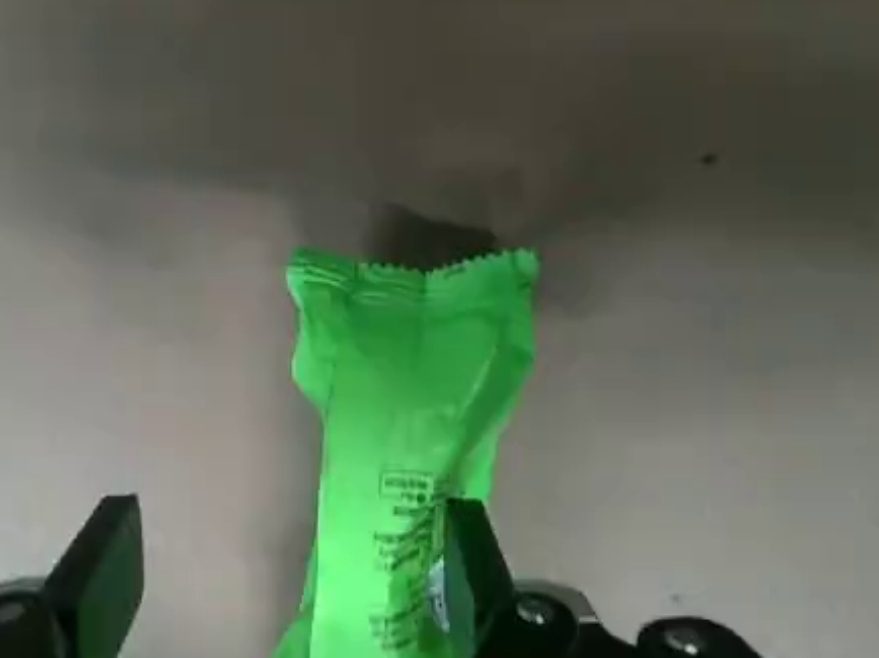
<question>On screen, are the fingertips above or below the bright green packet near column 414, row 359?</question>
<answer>below</answer>
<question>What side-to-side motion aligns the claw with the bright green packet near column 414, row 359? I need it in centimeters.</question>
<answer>right 2</answer>
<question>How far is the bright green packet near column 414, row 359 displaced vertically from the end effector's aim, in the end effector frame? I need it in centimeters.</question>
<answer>up 4</answer>
